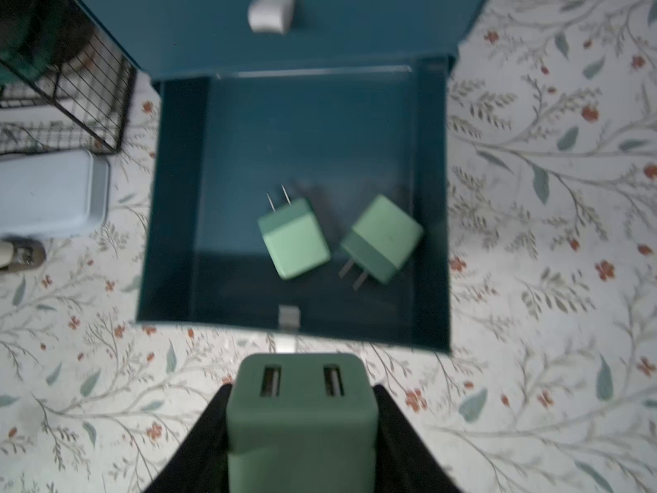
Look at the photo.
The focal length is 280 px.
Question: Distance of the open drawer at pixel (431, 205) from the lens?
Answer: About 18.8 cm.

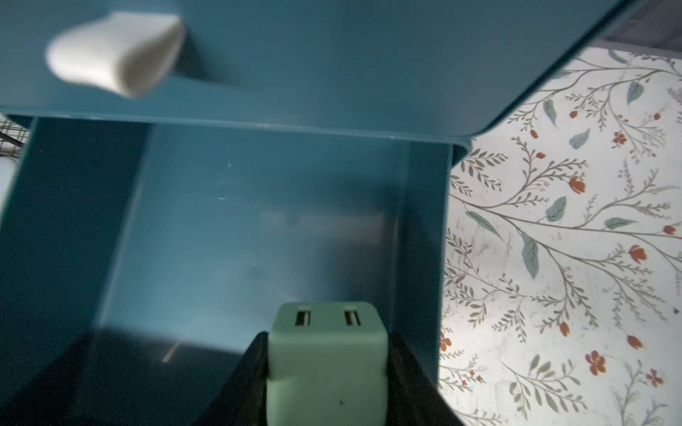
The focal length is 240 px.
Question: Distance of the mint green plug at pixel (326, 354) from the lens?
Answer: About 7.4 cm.

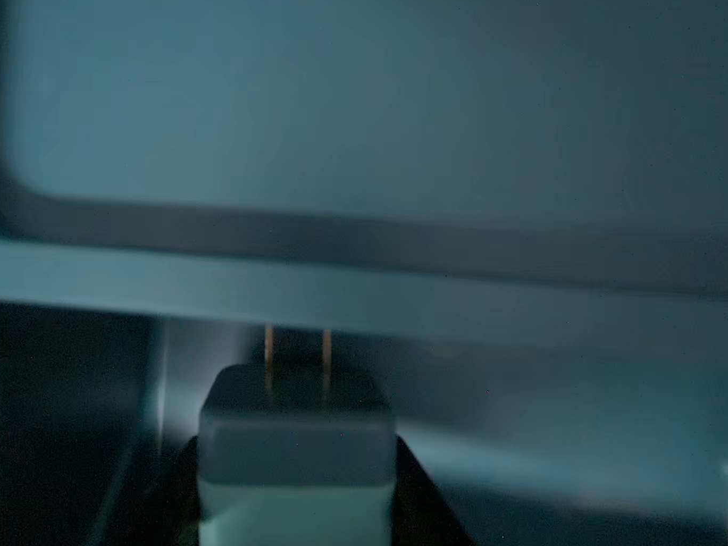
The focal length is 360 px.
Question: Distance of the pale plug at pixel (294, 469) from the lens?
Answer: About 7.0 cm.

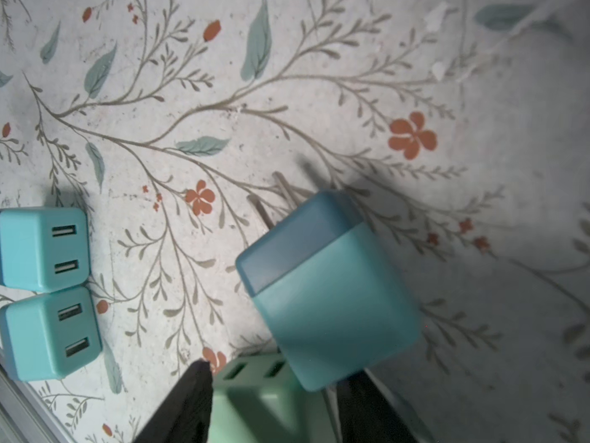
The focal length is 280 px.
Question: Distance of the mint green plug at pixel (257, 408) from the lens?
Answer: About 9.5 cm.

